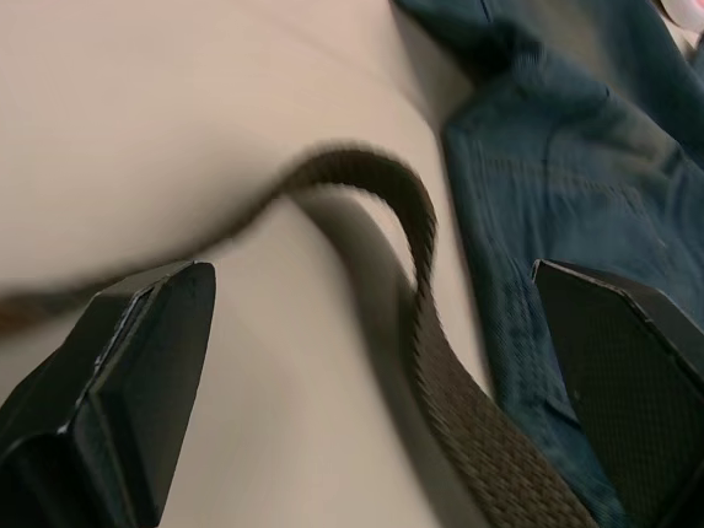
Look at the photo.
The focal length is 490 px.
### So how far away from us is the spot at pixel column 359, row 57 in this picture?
20.8 cm

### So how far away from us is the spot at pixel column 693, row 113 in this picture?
32.1 cm

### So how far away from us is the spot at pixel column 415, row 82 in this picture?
21.8 cm

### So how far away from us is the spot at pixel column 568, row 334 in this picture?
8.9 cm

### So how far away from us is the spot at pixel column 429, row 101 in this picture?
21.7 cm

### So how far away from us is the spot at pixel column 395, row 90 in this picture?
20.9 cm

